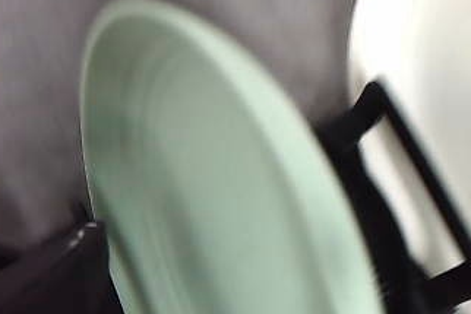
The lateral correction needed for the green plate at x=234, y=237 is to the left.
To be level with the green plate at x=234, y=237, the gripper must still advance 0.093m.
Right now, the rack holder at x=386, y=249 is 0.208m from the gripper tips.
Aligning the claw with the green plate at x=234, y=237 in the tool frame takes 0.030m to the left and 0.057m down.
